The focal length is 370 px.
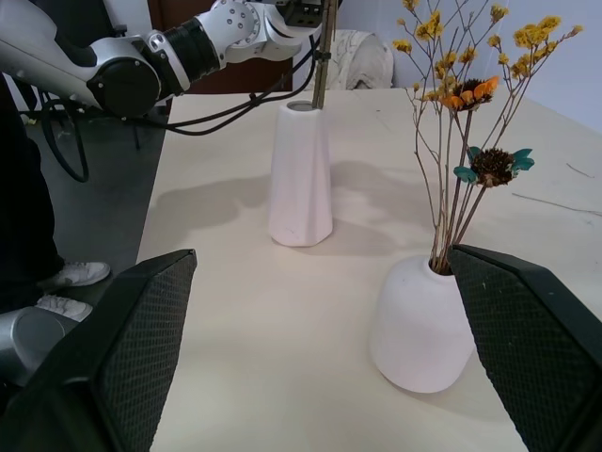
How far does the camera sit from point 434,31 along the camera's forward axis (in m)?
0.201

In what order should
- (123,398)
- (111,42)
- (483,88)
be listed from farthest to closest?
1. (111,42)
2. (483,88)
3. (123,398)

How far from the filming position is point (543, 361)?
0.212ft

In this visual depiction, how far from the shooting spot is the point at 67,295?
1196 mm

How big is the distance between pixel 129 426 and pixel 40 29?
1.132 ft

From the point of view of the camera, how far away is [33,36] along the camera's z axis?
0.937ft

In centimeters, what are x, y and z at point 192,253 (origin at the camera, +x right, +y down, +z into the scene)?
(-2.9, 0.8, 10.3)

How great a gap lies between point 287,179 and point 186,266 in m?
0.264

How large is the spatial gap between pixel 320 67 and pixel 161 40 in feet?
0.527

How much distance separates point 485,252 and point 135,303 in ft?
0.267

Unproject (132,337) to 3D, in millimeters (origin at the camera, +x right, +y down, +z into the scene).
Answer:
(-28, 20, 63)

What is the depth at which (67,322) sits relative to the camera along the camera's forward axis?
45.8cm

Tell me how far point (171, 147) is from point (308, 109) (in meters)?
0.350

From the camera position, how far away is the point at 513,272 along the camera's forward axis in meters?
0.074

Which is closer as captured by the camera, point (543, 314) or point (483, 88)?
point (543, 314)

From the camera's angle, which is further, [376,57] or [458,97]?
[376,57]

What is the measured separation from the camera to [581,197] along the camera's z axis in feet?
1.695

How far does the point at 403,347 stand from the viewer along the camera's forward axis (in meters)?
0.250

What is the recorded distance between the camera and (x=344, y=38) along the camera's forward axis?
107.6 centimetres

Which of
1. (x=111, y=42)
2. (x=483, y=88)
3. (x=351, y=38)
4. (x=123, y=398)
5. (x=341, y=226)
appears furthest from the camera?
(x=351, y=38)

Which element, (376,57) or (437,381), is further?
(376,57)

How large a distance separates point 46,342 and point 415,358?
40.5 cm

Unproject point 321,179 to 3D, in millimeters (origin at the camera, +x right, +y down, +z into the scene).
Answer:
(28, -45, 363)
